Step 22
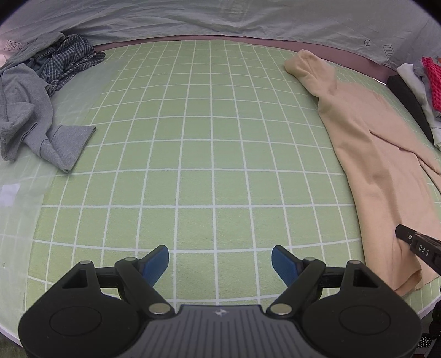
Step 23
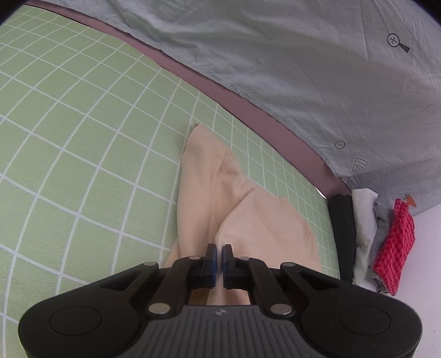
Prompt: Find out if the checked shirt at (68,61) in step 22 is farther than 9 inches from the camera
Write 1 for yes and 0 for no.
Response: 1

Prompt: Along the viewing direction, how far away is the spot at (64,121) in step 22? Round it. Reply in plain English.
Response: The spot at (64,121) in step 22 has a depth from the camera of 10 inches.

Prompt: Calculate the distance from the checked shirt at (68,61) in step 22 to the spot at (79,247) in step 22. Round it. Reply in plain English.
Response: Measured in 3D, the distance from the checked shirt at (68,61) in step 22 to the spot at (79,247) in step 22 is 20 inches.

